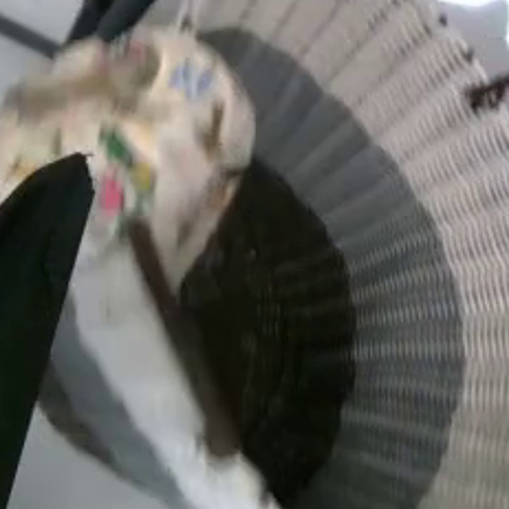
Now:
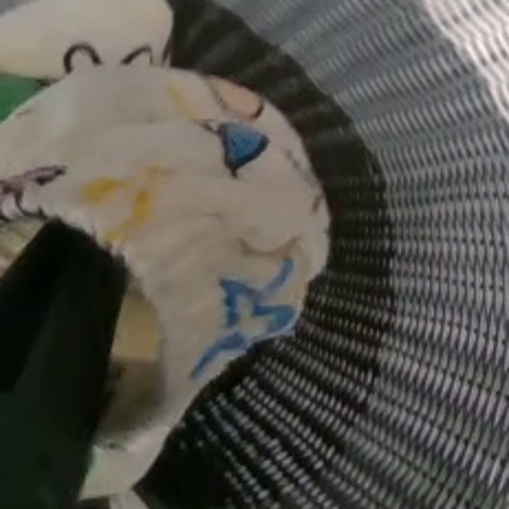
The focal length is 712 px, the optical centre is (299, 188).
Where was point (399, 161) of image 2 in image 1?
[357, 250]
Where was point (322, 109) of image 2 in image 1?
[304, 216]
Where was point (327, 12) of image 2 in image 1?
[304, 135]
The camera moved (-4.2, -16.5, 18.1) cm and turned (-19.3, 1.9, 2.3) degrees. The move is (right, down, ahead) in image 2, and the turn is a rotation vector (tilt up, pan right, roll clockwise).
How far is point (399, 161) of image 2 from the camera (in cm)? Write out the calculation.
Same point in image 1: (357, 250)
Lens distortion: small
Without the rotation = (357, 250) rotated by (19.3, -1.9, -2.3) degrees = (332, 4)
Disparity in y = 4 - 161 = -157 px
Pixels from centre = 4 - 188 = -184 px
Depth = (focal length * move down - pixels from centre * move ahead) / disparity = (712 * (-16.5) - (-184) * 18.1) / (-157) = (-11748 - (-3330.4)) / (-157) = -8417.6 / (-157) = 53.6 cm
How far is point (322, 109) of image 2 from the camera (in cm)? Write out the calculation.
Same point in image 1: (304, 216)
Lens distortion: small
Without the rotation = (304, 216) rotated by (19.3, -1.9, -2.3) degrees = (276, -30)
Disparity in y = -30 - 109 = -139 px
Pixels from centre = -30 - 188 = -218 px
Depth = (focal length * move down - pixels from centre * move ahead) / disparity = (712 * (-16.5) - (-218) * 18.1) / (-139) = (-11748 - (-3945.8)) / (-139) = -7802.2 / (-139) = 56.1 cm
